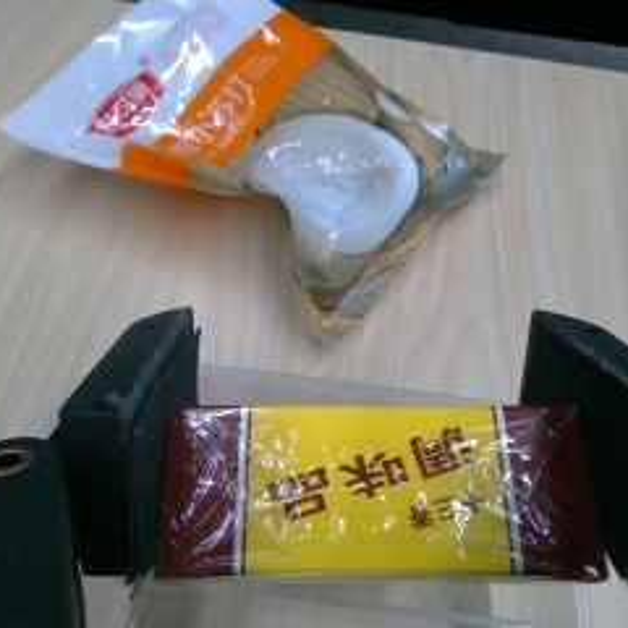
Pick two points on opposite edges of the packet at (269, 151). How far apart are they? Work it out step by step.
Actual size ≈ 20.2 cm
Edges: (94, 37), (414, 246)
Apparent size = √((414 - 94)² + (246 - 37)²) = 382 px
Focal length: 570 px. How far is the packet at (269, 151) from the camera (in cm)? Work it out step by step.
Distance from the camera = focal length × actual size / apparent size = 570 × 20.2 / 382 = 30.1 cm
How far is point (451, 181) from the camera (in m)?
0.288
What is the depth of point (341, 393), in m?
0.241
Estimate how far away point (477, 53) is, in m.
0.369
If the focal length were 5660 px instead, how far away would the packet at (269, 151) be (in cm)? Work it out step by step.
Distance from the camera = focal length × actual size / apparent size = 5660 × 20.2 / 382 = 299.3 cm
